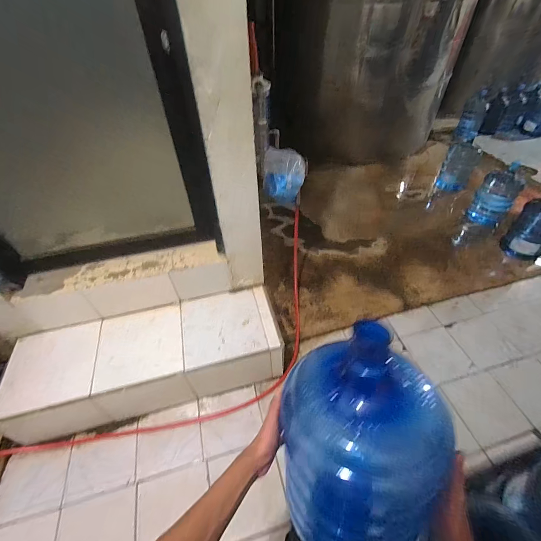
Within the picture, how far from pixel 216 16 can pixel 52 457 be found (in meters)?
1.84

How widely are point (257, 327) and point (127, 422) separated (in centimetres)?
76.8

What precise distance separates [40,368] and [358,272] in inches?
77.78

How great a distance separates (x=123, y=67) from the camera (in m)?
1.30

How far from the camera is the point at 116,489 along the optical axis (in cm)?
120.9

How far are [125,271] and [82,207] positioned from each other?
1.554 feet

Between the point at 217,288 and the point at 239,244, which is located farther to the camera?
the point at 217,288

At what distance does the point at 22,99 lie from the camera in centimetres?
114.7

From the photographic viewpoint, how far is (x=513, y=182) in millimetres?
2044

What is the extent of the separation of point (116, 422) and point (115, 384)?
246mm

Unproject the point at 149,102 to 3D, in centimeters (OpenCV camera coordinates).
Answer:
(-61.2, -85.3, 143.6)

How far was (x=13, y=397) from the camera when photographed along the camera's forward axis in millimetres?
1277

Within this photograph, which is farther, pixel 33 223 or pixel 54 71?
pixel 33 223

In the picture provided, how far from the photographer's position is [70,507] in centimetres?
117.3

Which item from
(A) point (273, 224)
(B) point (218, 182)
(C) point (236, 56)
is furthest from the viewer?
(A) point (273, 224)

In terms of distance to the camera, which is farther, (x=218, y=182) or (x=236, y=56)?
(x=218, y=182)

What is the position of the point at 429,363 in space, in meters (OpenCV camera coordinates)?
(0.890, 0.516, 1.577)

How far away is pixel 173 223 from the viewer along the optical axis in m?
1.83

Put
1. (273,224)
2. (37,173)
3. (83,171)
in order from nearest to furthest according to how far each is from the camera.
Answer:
(37,173) < (83,171) < (273,224)

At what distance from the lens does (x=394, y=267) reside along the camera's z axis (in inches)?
80.07

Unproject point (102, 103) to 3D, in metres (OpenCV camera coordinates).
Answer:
(-0.804, -0.797, 1.349)

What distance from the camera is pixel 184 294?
151.6cm

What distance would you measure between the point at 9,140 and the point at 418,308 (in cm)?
226.8
